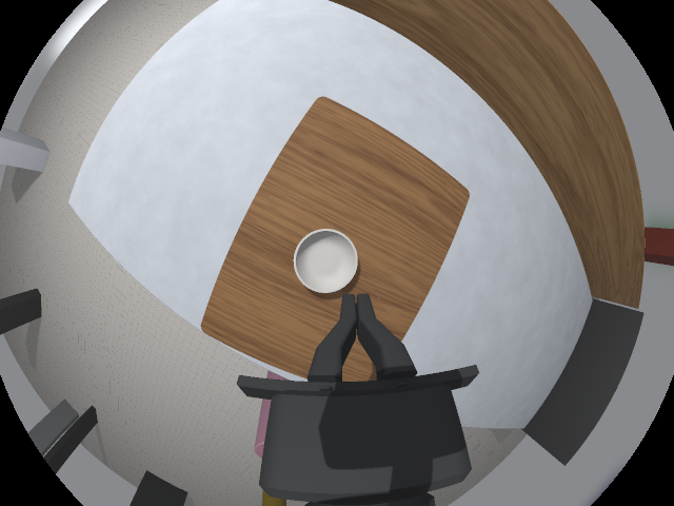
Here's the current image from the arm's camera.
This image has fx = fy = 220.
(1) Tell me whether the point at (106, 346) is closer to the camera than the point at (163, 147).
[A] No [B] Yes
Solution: A
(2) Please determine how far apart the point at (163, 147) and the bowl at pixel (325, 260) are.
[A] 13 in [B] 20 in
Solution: A
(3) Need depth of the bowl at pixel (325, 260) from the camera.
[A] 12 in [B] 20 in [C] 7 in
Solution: A
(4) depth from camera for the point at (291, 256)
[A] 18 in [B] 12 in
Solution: B
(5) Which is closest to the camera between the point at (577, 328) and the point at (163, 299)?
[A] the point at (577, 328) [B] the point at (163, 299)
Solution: B
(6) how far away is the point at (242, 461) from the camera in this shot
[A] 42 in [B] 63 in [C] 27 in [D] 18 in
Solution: A
